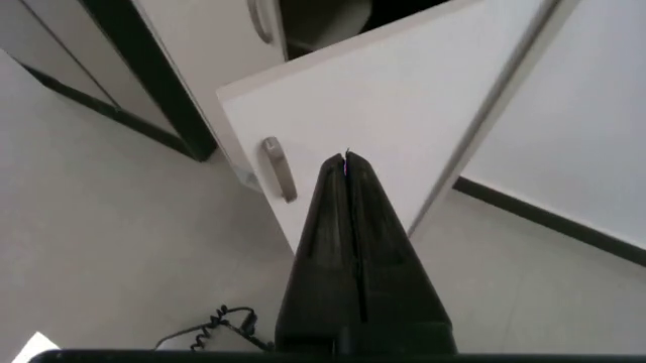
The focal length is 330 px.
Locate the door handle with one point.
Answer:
[278, 170]

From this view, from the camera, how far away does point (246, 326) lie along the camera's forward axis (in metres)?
0.884

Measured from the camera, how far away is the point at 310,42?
0.571 meters

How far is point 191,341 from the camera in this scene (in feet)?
2.886

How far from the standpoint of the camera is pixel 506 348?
802 millimetres
